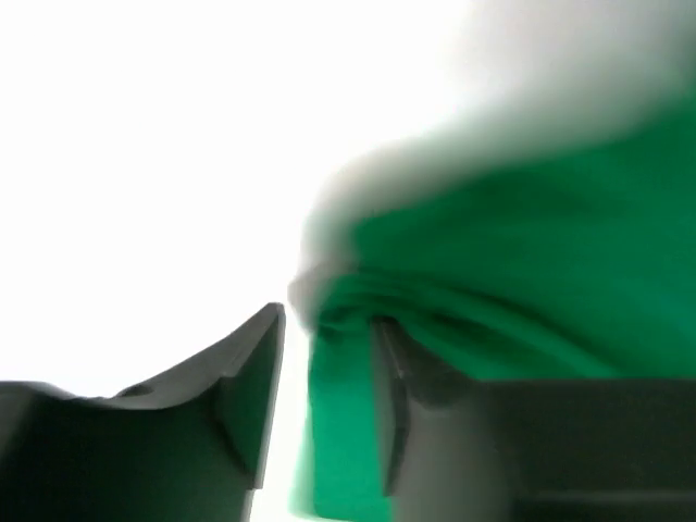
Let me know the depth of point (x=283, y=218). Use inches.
5.4 inches
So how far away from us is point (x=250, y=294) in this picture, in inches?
6.5 inches
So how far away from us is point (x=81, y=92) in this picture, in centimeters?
13.1 centimeters
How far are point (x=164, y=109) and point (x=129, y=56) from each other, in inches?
0.6 inches
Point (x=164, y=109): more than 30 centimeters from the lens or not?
no
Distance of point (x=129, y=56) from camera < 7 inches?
yes
